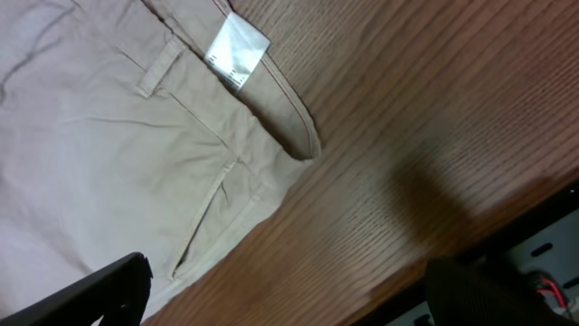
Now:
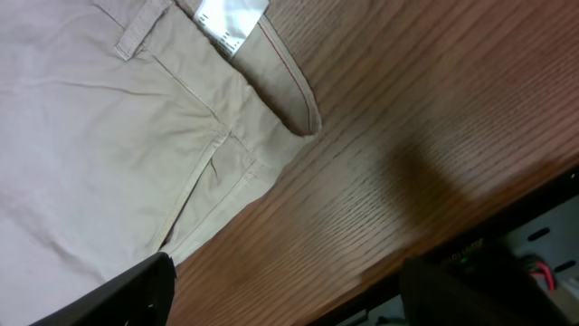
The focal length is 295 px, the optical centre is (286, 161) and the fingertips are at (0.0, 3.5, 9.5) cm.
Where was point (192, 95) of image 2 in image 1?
[204, 126]
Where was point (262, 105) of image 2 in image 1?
[265, 133]
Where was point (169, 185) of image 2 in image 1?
[184, 207]
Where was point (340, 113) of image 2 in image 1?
[339, 137]
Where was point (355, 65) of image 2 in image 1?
[351, 93]
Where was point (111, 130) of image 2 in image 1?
[133, 159]
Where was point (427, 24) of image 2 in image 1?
[414, 54]
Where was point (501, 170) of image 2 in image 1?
[500, 187]
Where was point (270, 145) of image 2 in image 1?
[274, 169]
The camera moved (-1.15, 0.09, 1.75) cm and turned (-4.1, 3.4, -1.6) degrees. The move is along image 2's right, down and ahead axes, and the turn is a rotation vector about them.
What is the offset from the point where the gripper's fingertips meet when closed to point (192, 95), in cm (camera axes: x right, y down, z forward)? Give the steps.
Match in image 1: (204, 126)
Lens distortion: small
Without the rotation = (204, 126) rotated by (4.1, -3.4, 1.6) degrees = (185, 101)
Shift in x = 185 - 192 = -7 px, too small to triangulate
Depth by eye ≈ 23.1 cm
Right of the camera = (x - centre x) * depth / focal length = (192 - 286) * 23.1 / 295 = -7.4 cm
Down from the camera = (y - centre y) * depth / focal length = (95 - 161) * 23.1 / 295 = -5.2 cm
From the fingertips = (right, down, depth) - fingertips = (-7.4, -5.2, 23.1) - (0.0, 3.5, 9.5) = (-7.4, -8.7, 13.6) cm
Between the fingers? no
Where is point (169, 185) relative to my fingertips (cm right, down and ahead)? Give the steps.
Match in image 1: (184, 207)
Lens distortion: small
Without the rotation = (184, 207) rotated by (4.1, -3.4, 1.6) degrees = (164, 183)
Shift in x = 164 - 169 = -5 px, too small to triangulate
Depth by eye ≈ 26.5 cm
Right of the camera = (x - centre x) * depth / focal length = (169 - 286) * 26.5 / 295 = -10.5 cm
Down from the camera = (y - centre y) * depth / focal length = (185 - 161) * 26.5 / 295 = 2.2 cm
From the fingertips = (right, down, depth) - fingertips = (-10.5, 2.2, 26.5) - (0.0, 3.5, 9.5) = (-10.5, -1.3, 17.0) cm
Between the fingers? no
